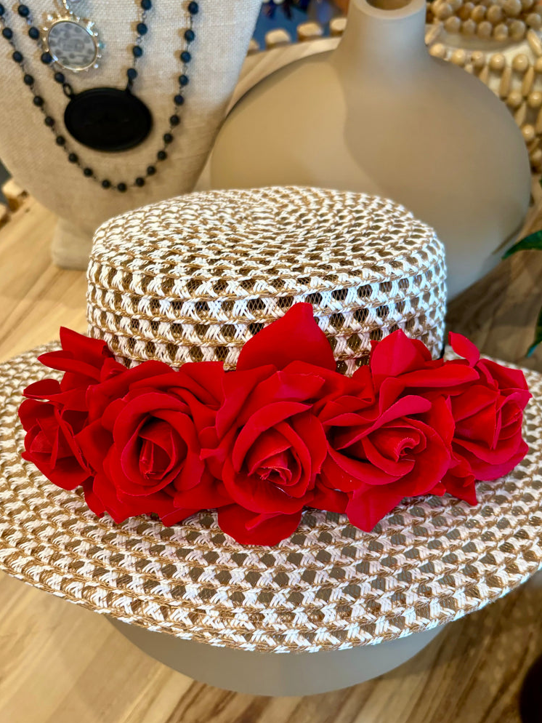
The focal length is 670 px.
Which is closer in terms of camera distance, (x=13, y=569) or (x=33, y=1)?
(x=13, y=569)

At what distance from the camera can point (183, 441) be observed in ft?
0.95

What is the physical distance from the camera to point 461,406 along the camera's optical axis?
11.8 inches

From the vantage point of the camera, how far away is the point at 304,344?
0.30 meters

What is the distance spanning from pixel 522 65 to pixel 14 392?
553mm

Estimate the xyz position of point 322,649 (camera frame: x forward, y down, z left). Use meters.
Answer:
(0.29, 0.13, -0.02)

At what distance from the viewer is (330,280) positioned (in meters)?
0.33

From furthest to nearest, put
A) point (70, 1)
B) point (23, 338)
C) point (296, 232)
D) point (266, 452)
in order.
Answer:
point (23, 338)
point (70, 1)
point (296, 232)
point (266, 452)

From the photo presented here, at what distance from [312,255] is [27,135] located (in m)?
0.35

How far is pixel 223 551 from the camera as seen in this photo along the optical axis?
0.31m

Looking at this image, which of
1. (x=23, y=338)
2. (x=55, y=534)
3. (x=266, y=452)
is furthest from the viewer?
(x=23, y=338)

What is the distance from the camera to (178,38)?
54 cm

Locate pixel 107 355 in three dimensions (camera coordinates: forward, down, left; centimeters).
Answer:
(36, 0, 9)

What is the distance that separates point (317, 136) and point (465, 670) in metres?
0.40

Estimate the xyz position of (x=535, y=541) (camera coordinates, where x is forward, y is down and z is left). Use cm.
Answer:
(33, 9, -13)

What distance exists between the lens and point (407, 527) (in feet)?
1.06

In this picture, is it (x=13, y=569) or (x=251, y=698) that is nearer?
(x=13, y=569)

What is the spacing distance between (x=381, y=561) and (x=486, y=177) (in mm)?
323

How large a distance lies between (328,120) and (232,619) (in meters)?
0.37

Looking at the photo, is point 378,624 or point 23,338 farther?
point 23,338

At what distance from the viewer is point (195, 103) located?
1.89ft

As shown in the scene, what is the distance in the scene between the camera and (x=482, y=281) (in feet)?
2.15

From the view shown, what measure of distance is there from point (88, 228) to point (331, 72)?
0.27 metres
